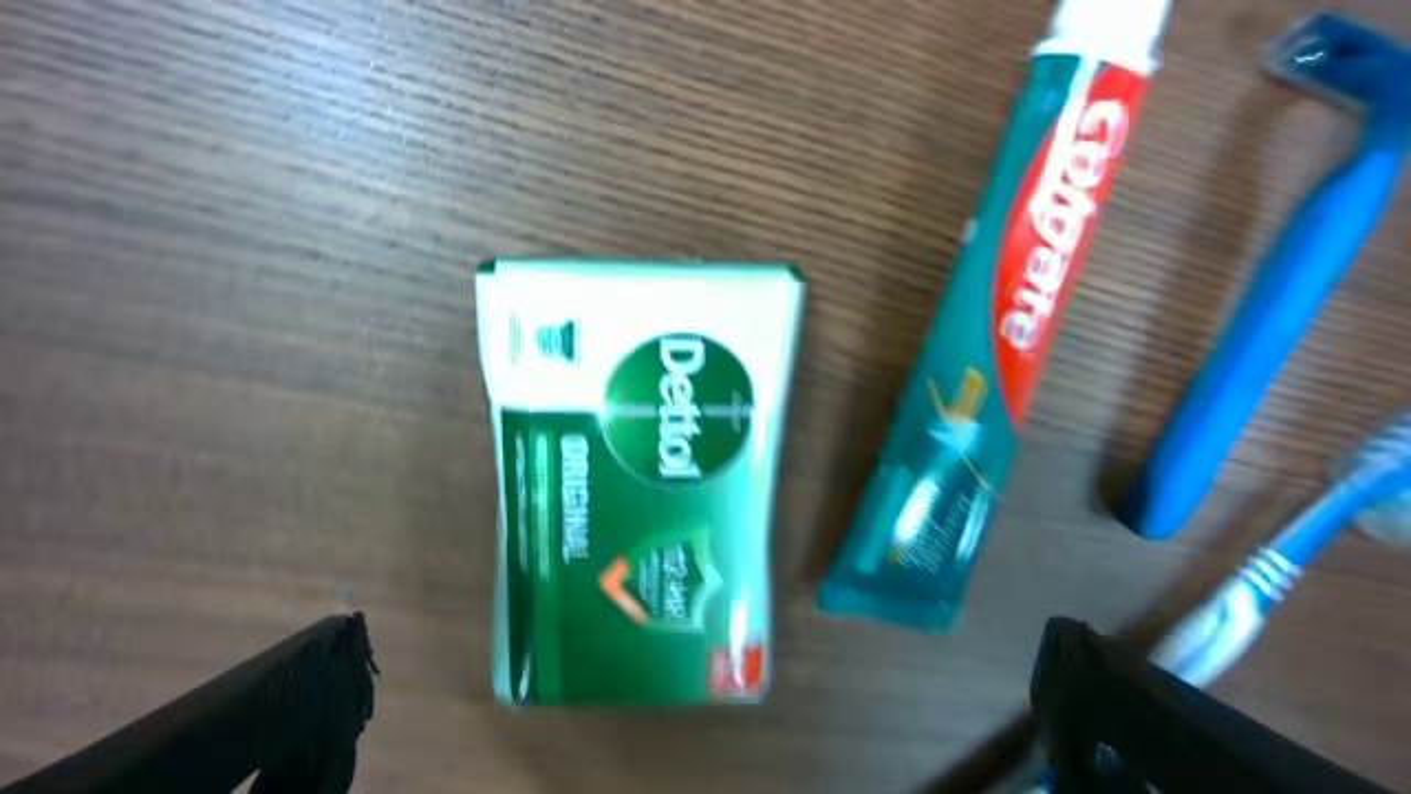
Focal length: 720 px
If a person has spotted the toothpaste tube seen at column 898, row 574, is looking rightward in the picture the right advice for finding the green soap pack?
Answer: no
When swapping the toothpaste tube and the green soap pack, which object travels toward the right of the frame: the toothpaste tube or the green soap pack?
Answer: the green soap pack
